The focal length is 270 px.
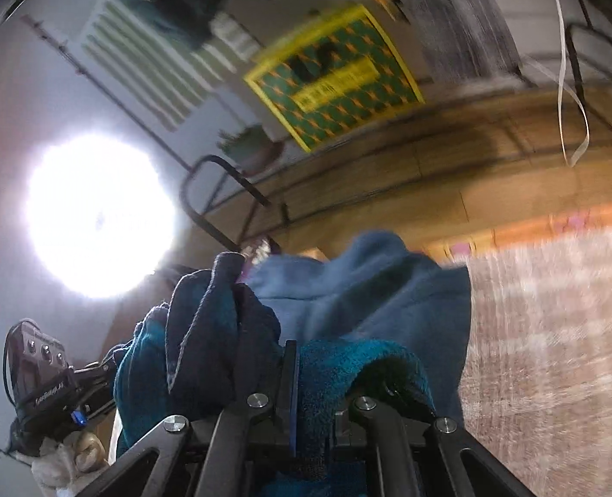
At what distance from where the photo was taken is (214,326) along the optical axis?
3.71 inches

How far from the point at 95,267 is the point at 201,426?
0.575 m

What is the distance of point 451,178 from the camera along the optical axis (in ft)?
2.035

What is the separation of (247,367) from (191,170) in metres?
0.936

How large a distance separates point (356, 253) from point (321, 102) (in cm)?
47.3

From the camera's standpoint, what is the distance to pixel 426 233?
0.577 m

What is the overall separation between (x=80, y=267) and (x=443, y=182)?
0.898 m

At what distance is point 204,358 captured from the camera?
86mm

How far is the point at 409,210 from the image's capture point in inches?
25.24

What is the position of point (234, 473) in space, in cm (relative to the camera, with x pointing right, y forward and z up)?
(-1.7, 4.4, -5.2)

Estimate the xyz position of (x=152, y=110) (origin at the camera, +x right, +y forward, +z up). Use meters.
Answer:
(-0.492, 0.677, 0.463)

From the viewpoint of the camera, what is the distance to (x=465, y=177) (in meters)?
0.596

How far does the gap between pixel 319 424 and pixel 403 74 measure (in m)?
0.607

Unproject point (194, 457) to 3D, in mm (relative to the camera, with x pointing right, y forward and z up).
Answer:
(-33, 54, -59)

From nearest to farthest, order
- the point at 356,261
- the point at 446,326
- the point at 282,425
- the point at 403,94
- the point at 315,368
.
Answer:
1. the point at 282,425
2. the point at 315,368
3. the point at 446,326
4. the point at 356,261
5. the point at 403,94

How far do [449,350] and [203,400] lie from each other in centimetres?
13.1

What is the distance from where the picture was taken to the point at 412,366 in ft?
0.311

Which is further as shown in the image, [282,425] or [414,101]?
[414,101]

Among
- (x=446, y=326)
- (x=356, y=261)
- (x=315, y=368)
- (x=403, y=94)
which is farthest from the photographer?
(x=403, y=94)

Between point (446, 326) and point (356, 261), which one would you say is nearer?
point (446, 326)

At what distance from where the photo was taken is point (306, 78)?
0.505 meters

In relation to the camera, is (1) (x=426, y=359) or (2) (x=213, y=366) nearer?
(2) (x=213, y=366)

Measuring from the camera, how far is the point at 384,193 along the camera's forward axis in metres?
0.723
